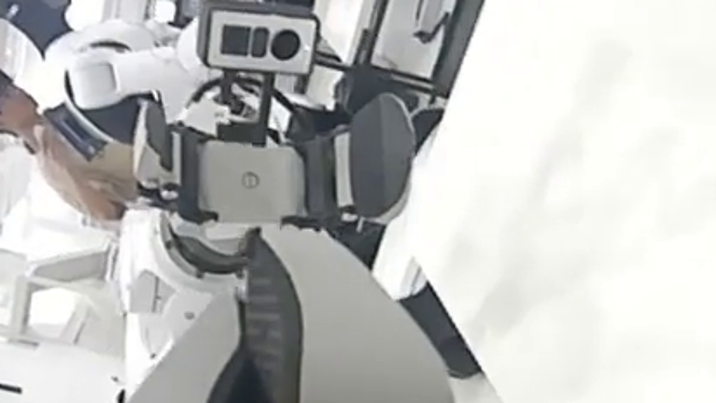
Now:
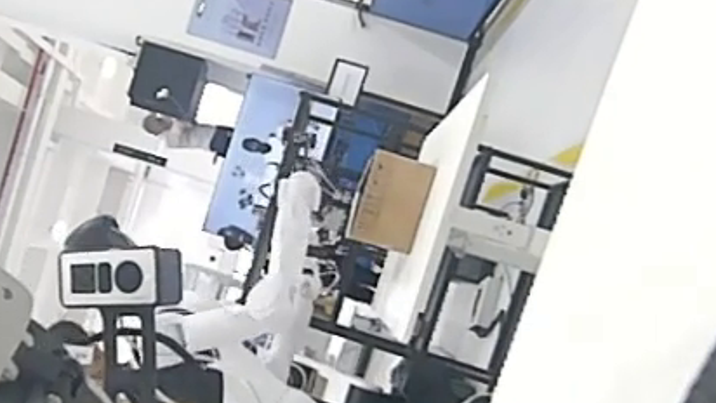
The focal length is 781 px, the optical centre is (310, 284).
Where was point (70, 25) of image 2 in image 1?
out of view
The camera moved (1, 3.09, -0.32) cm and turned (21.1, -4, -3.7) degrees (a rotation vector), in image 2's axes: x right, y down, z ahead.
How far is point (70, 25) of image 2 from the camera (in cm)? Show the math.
Match in image 1: out of view, so can't triangulate
Depth by eye ≈ 381.0 cm
